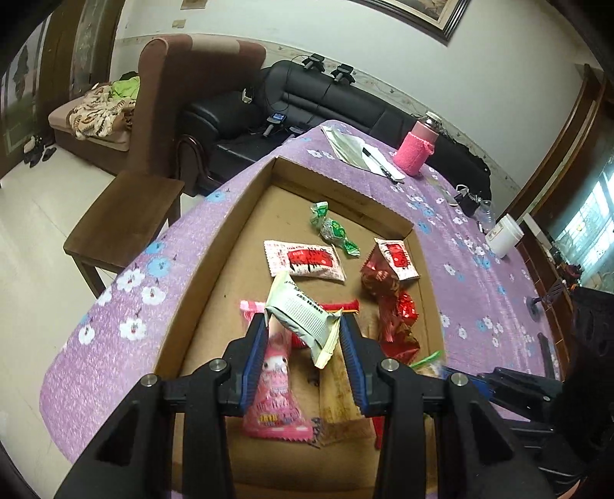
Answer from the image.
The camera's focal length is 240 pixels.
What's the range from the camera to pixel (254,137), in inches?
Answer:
46.2 in
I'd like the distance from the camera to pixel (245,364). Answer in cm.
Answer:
7.5 cm
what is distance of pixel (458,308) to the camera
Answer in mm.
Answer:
281 mm
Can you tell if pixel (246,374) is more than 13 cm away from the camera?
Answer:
No
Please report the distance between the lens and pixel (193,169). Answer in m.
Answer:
1.159 m
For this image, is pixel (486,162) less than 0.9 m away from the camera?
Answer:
No
